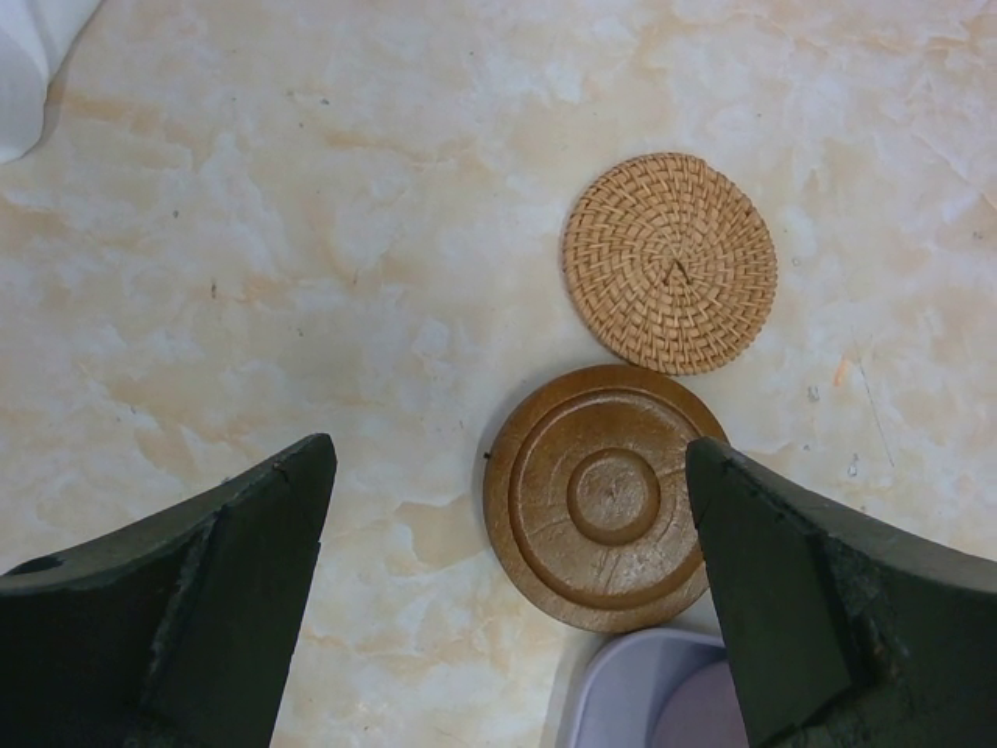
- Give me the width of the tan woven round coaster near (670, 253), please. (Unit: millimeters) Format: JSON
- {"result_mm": 99}
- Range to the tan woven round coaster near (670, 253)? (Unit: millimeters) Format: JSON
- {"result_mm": 268}
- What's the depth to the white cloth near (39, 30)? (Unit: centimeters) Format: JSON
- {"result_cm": 22.7}
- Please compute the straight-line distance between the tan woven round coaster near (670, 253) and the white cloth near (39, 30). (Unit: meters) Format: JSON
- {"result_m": 0.262}
